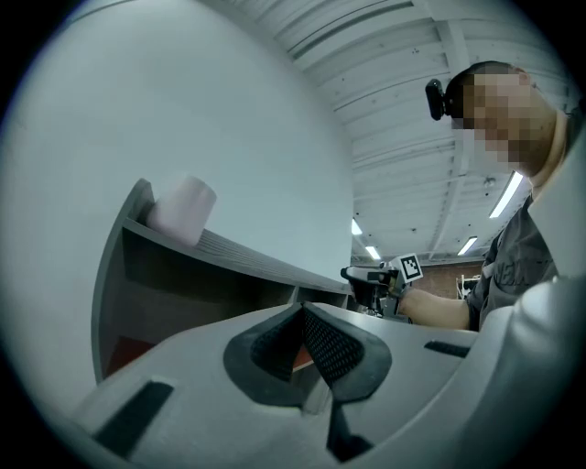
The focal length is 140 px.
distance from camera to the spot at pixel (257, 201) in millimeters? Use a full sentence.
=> In camera coordinates, the spot at pixel (257, 201) has a depth of 409 millimetres.
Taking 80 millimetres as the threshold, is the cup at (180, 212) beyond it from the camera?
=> Yes.
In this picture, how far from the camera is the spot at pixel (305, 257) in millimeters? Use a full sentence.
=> The spot at pixel (305, 257) has a depth from the camera of 555 millimetres.
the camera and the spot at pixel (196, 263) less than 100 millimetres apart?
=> No.
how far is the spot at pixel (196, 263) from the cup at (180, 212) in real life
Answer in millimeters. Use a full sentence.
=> The estimated distance from the spot at pixel (196, 263) to the cup at (180, 212) is 160 millimetres.
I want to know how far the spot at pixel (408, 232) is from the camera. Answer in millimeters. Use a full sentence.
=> The spot at pixel (408, 232) lies at roughly 2983 millimetres from the camera.
